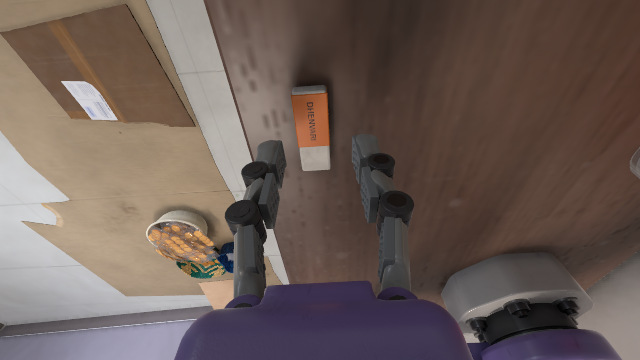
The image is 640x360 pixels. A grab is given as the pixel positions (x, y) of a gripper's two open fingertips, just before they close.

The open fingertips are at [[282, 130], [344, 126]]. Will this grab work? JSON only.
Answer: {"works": true}

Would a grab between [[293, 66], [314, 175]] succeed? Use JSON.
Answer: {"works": true}

